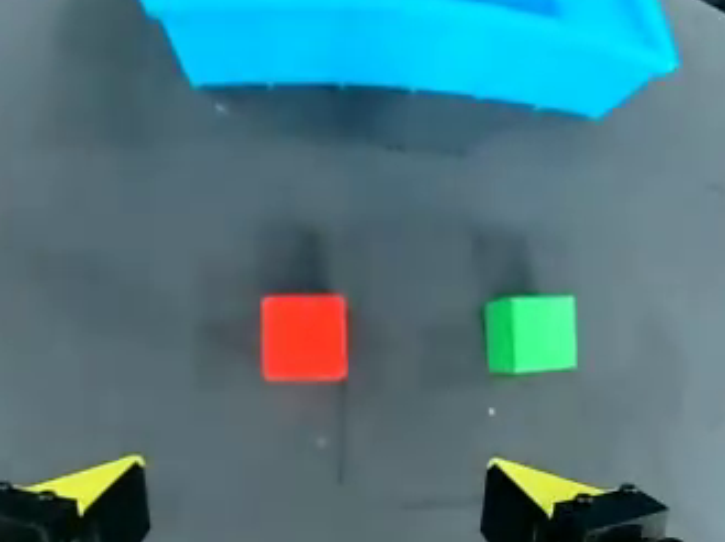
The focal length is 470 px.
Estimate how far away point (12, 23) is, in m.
0.207
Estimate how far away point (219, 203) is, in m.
0.200
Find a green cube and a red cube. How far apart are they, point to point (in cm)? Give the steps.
Green cube: at (532, 338), depth ~ 17.1 cm
Red cube: at (303, 327), depth ~ 16.8 cm
Gap across the image ~ 9.1 cm
Depth gap = 17.1 - 16.8 = 0.3 cm
Distance = sqrt(gap across the image**2 + depth gap**2) = sqrt(9.1**2 + 0.3**2) = 9.1 cm
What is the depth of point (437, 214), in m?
0.204
